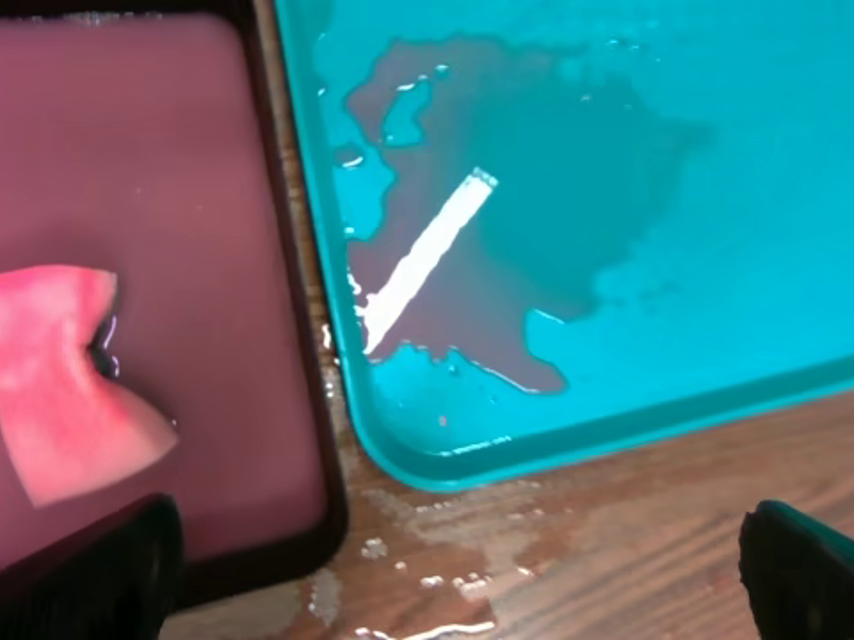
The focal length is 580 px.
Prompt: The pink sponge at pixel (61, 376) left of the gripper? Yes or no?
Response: Yes.

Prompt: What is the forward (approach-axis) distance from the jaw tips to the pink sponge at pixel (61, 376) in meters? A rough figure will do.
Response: About 0.12 m.

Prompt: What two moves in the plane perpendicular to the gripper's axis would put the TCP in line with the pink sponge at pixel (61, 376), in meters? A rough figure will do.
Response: Left: 0.16 m, down: 0.05 m.

